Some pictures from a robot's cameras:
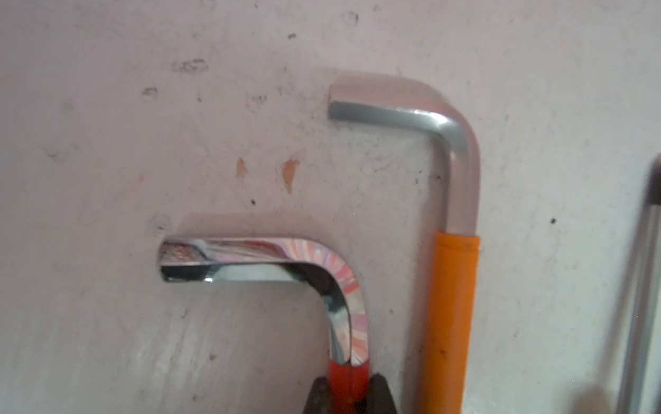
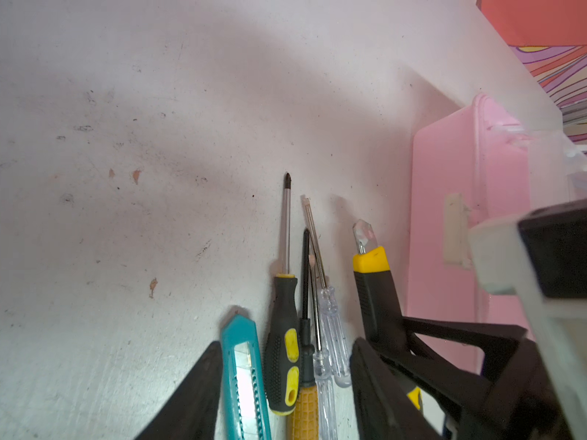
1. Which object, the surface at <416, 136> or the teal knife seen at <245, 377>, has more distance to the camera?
surface at <416, 136>
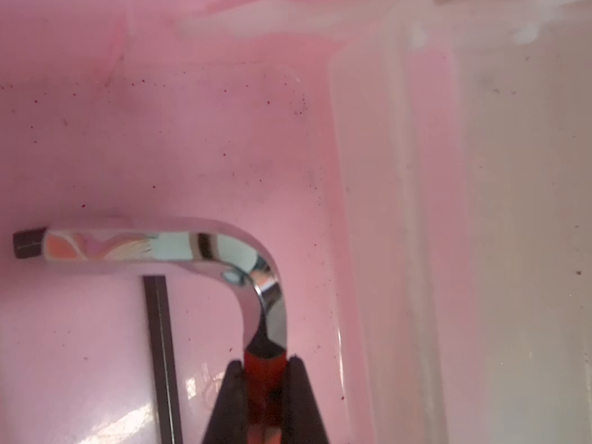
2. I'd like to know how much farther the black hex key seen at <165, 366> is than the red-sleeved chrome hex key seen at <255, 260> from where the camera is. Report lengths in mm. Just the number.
59
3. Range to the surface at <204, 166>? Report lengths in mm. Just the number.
149
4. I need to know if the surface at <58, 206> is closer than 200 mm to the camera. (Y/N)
Y
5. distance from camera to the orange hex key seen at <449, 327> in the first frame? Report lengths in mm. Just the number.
91
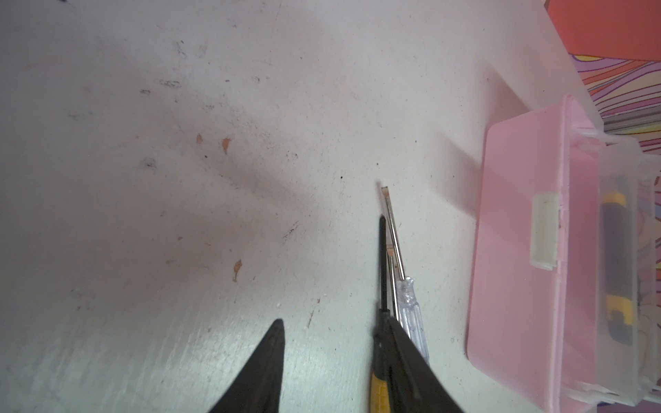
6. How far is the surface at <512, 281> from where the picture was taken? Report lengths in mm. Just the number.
211
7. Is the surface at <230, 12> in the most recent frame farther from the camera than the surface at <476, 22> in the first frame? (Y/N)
Y
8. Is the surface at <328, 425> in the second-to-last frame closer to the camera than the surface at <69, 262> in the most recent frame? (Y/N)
N
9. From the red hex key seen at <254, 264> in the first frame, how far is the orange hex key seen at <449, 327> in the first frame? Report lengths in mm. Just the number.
51
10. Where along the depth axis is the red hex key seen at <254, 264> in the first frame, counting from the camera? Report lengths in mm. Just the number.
86
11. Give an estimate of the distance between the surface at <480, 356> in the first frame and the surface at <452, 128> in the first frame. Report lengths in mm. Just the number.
61
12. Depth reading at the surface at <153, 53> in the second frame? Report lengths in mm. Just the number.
156
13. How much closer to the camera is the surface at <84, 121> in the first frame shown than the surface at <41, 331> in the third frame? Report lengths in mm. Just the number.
35
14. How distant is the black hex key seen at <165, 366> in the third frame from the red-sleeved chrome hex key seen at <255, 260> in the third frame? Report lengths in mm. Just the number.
84
